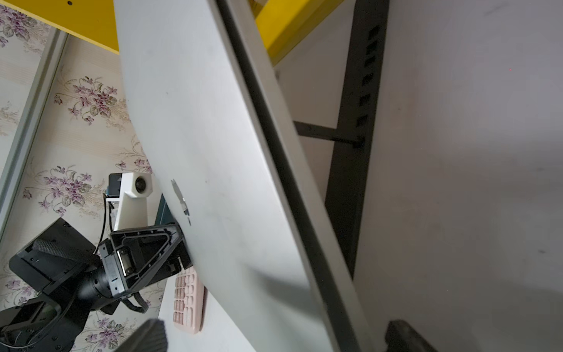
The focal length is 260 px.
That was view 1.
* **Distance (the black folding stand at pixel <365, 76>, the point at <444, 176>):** 8 centimetres
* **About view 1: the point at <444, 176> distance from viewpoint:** 12 centimetres
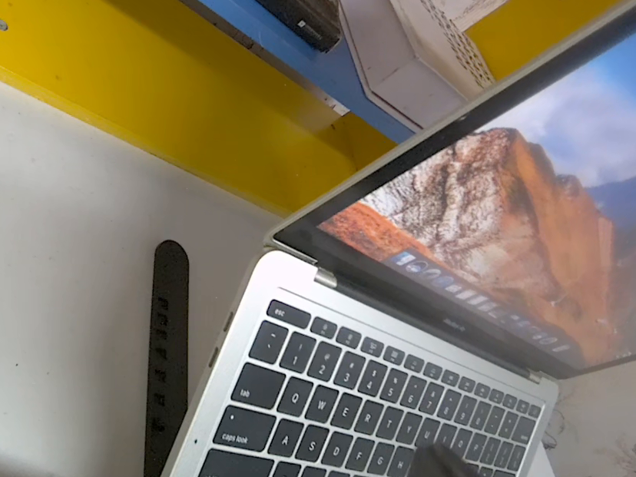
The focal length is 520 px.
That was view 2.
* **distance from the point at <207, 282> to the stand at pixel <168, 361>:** 8 centimetres
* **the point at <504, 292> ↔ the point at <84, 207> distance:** 25 centimetres
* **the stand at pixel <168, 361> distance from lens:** 33 centimetres
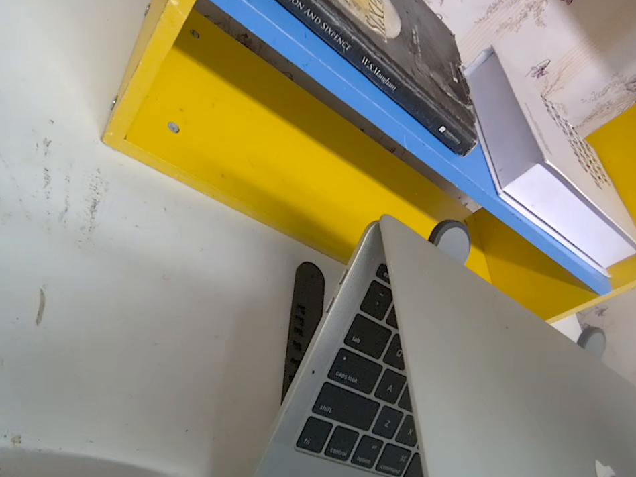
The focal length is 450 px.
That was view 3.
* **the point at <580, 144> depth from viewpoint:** 51 centimetres
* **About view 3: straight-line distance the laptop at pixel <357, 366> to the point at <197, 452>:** 12 centimetres
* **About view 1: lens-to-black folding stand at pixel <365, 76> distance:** 17 centimetres
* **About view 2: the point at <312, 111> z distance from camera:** 65 centimetres
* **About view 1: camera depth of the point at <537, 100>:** 9 centimetres
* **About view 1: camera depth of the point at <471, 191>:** 11 centimetres
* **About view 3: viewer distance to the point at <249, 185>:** 40 centimetres
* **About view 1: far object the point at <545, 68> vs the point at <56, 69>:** The point at <56, 69>
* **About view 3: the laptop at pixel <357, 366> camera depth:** 22 centimetres
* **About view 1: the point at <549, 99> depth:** 9 centimetres
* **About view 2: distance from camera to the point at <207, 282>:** 40 centimetres
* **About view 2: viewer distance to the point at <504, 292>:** 30 centimetres
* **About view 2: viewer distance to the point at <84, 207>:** 33 centimetres
